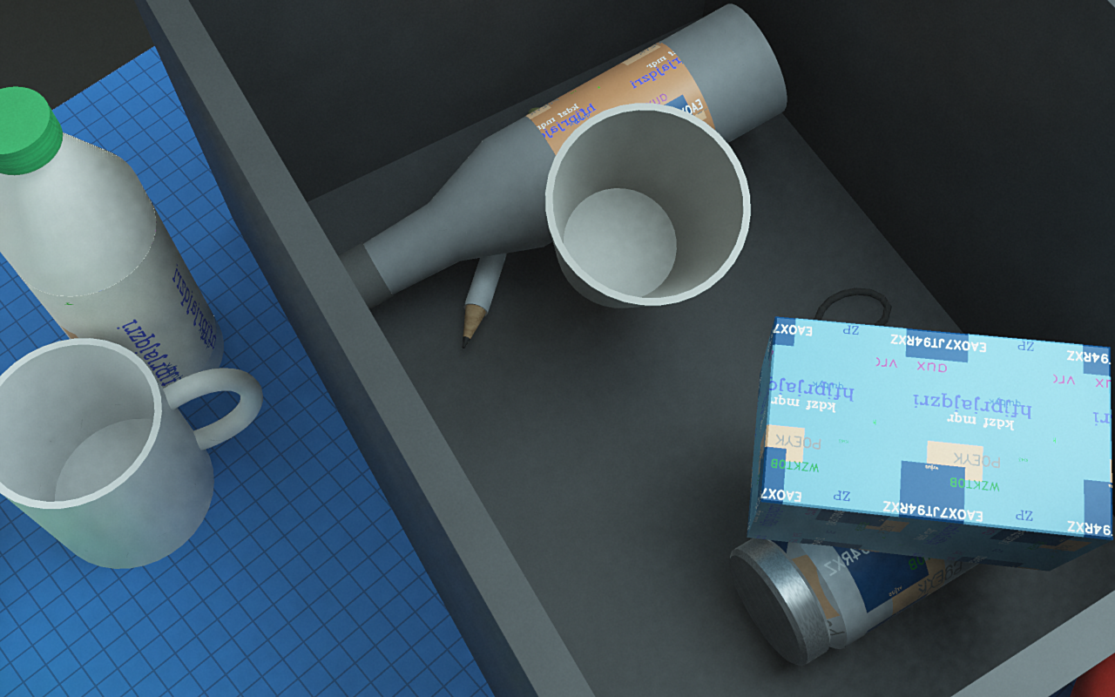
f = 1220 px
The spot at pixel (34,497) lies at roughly 54.4 cm from the camera.
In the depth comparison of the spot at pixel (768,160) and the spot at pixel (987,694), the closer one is the spot at pixel (987,694).
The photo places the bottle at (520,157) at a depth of 57.3 cm.
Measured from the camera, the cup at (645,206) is 57.8 cm away.
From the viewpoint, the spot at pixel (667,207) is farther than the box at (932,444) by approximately 13.8 cm.
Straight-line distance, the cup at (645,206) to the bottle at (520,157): 6.4 cm.
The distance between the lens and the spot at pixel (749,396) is 59.4 cm.
